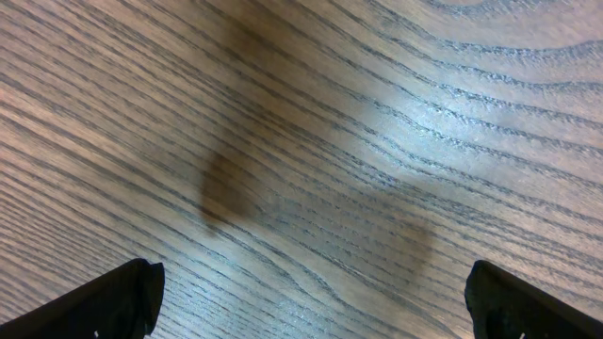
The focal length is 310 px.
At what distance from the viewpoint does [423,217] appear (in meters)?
0.12

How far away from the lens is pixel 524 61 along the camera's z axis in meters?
0.10

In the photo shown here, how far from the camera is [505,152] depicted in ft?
0.36

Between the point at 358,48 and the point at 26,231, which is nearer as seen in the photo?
the point at 358,48

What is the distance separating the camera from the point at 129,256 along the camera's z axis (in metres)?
0.12

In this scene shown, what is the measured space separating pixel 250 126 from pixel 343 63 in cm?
4.0

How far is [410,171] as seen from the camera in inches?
4.43

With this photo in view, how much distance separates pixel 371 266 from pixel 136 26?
124 millimetres

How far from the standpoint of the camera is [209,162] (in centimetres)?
11.5

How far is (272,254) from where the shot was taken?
122 millimetres

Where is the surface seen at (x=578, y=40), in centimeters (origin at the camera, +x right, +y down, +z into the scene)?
(9.2, -4.3, 10.1)

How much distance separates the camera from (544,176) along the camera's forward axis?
110 mm

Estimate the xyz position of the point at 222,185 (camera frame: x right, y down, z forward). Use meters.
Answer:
(-0.031, 0.006, 0.117)

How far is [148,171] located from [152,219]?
20mm

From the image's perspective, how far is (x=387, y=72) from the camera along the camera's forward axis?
0.346ft

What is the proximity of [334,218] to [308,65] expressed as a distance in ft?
0.19

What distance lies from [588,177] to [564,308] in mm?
71

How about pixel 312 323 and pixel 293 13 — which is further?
pixel 312 323

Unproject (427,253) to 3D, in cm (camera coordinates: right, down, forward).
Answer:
(4.8, 3.3, 11.9)
